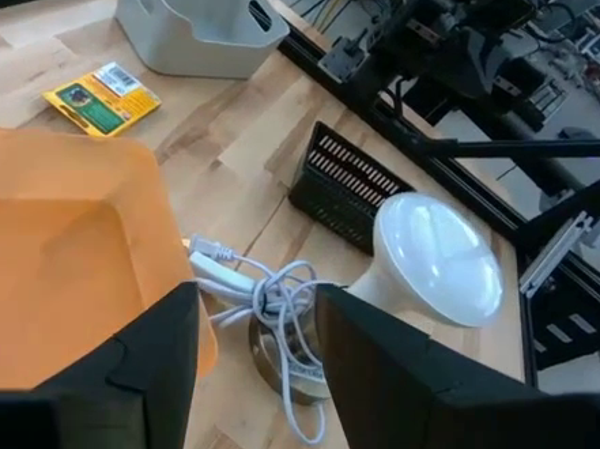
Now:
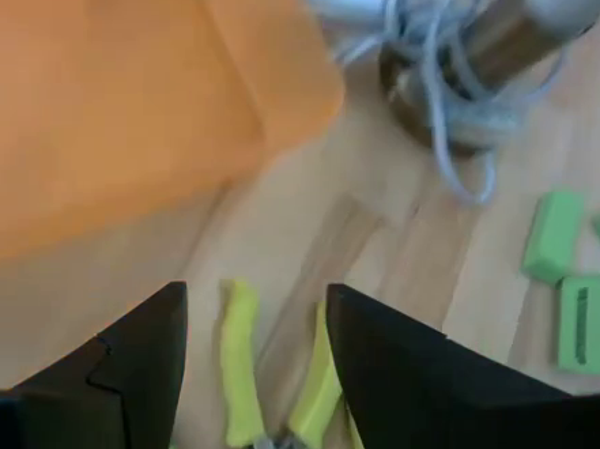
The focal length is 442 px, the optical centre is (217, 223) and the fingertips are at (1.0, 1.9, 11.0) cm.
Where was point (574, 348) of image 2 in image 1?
out of view
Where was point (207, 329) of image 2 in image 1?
out of view
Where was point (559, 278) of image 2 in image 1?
out of view
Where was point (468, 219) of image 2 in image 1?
out of view
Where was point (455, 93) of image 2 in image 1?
[295, 357]
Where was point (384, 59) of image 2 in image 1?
[252, 324]
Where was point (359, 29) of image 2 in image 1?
[237, 301]
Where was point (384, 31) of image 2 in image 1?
[252, 307]
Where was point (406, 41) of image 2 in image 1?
[266, 316]
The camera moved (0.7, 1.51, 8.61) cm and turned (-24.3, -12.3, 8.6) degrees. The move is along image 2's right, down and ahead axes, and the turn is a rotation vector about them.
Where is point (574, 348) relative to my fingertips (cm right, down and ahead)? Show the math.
Same point in image 1: out of view, so can't triangulate
Depth by eye ≈ 24.2 cm
Right of the camera ≈ 19.9 cm
Down from the camera ≈ 7.0 cm
From the fingertips = (right, down, depth) - fingertips = (19.9, 7.0, 24.2) - (1.0, 1.9, 11.0) = (18.9, 5.1, 13.2) cm
Between the fingers? no
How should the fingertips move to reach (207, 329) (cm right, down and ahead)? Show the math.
Same point in image 1: out of view, so can't triangulate
Depth by eye ≈ 21.6 cm
Right of the camera = (x - centre x) · depth / focal length = (207 - 217) · 21.6 / 442 = -0.5 cm
Down from the camera = (y - centre y) · depth / focal length = (329 - 223) · 21.6 / 442 = 5.2 cm
From the fingertips = (right, down, depth) - fingertips = (-0.5, 5.2, 21.6) - (1.0, 1.9, 11.0) = (-1.5, 3.3, 10.6) cm
Between the fingers? no
